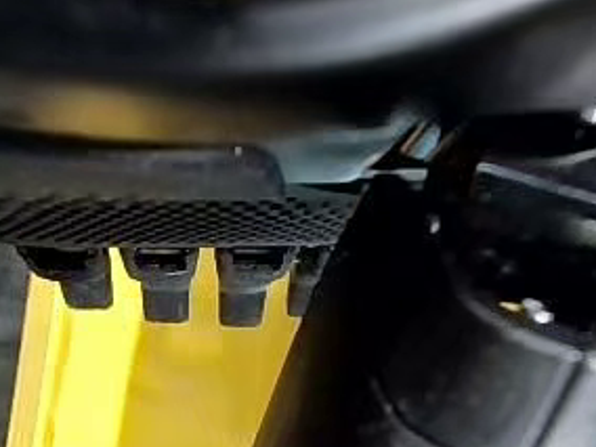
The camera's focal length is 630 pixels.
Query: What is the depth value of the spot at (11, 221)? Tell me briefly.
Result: Relative to the camera, the spot at (11, 221) sits at a depth of 92mm.
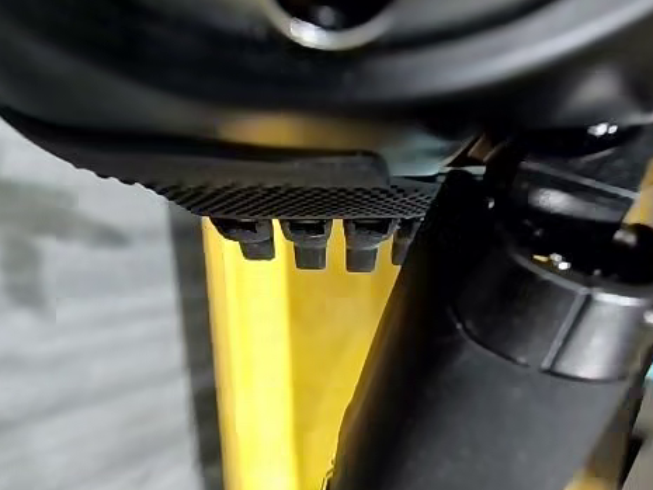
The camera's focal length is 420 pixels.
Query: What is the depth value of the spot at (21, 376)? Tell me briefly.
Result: Relative to the camera, the spot at (21, 376) sits at a depth of 558mm.
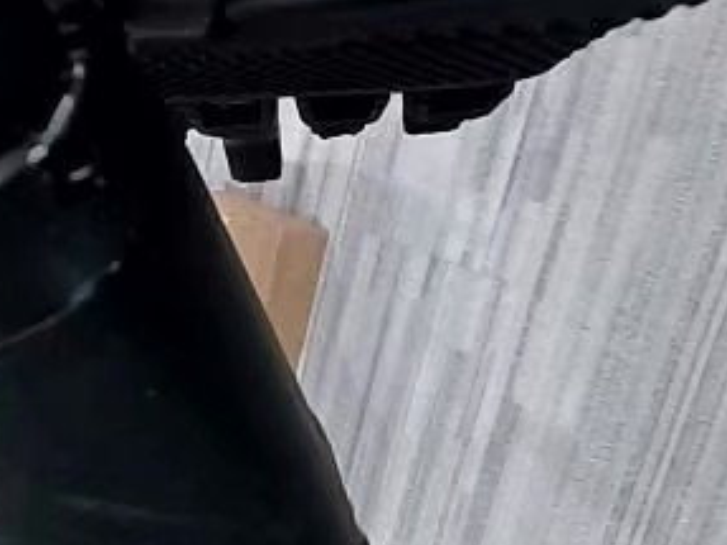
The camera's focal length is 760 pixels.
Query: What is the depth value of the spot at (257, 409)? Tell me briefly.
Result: Relative to the camera, the spot at (257, 409) sits at a depth of 72mm.
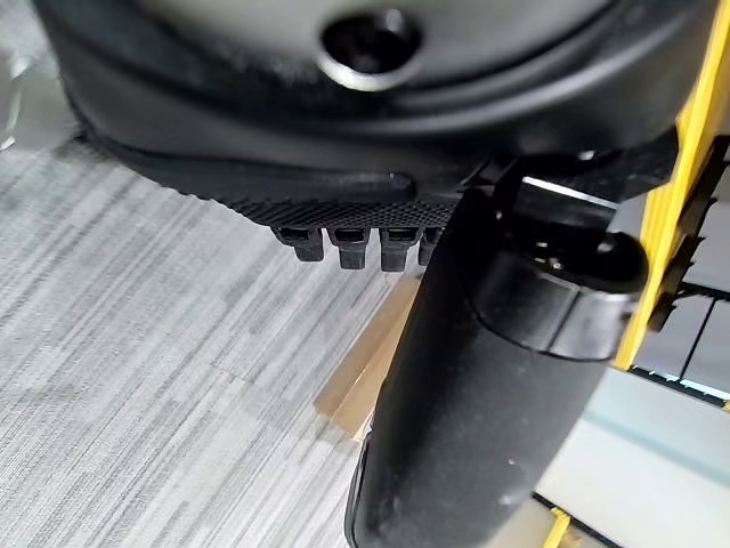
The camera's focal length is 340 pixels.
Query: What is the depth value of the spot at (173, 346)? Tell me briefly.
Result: Relative to the camera, the spot at (173, 346) sits at a depth of 668mm.
